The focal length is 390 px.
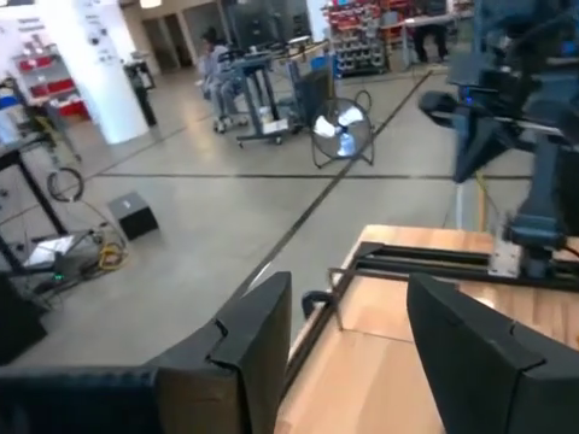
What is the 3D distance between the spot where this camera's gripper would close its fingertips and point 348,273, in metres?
0.771

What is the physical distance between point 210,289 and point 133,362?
1.899 feet

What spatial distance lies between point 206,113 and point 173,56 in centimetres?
117.3

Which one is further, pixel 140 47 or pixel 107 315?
pixel 140 47

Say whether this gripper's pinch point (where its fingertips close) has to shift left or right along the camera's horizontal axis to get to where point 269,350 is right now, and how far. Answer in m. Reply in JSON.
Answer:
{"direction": "left", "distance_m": 0.021}

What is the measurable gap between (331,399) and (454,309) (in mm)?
555

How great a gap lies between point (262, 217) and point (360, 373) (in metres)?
2.513

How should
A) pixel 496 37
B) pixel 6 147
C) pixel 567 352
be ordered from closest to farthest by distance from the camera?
1. pixel 567 352
2. pixel 496 37
3. pixel 6 147

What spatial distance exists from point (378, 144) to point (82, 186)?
261.7cm

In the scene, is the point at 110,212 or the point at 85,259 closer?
the point at 85,259

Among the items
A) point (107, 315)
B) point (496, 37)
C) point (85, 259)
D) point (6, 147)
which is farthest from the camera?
point (85, 259)

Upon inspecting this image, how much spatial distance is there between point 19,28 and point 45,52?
347mm

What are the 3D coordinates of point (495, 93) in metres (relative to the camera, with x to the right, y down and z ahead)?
(0.222, -0.133, 0.405)

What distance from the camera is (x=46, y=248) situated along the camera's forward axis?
10.187ft

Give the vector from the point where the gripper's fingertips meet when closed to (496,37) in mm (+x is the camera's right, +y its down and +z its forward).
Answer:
(200, -208, 286)

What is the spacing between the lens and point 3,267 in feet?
9.715

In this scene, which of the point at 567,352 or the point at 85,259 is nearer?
the point at 567,352

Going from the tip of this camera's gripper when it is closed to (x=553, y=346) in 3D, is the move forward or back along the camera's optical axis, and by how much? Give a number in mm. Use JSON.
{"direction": "back", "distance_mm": 47}

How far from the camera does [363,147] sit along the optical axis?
3.631 metres

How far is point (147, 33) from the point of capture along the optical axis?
6316 mm

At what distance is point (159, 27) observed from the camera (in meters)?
6.295

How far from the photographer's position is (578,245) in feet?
2.498

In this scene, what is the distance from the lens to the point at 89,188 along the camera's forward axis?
4580 millimetres

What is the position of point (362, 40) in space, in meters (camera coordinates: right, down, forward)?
(1.060, -2.540, 5.559)

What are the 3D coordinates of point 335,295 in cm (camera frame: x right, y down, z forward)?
(9.6, 16.1, 78.8)

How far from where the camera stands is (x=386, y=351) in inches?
24.37

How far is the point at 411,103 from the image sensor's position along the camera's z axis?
15.330 feet
